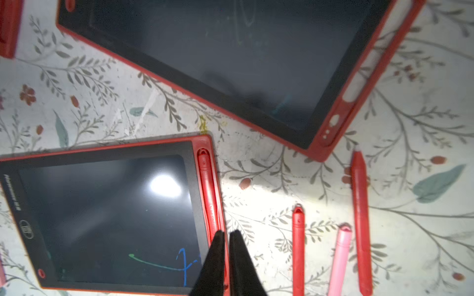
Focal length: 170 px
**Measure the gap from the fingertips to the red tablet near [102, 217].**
~13.4 cm.

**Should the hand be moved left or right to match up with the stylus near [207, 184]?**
Left.

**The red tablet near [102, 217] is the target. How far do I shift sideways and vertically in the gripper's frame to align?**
Left: 12.0 cm / down: 3.8 cm.

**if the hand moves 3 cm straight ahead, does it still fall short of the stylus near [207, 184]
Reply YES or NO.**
YES.

